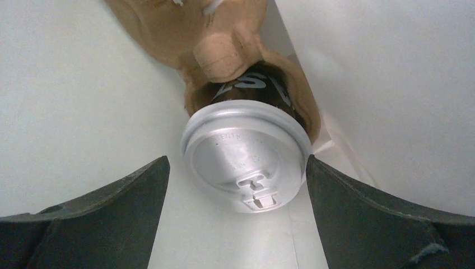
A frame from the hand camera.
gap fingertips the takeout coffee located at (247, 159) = 0.9 cm
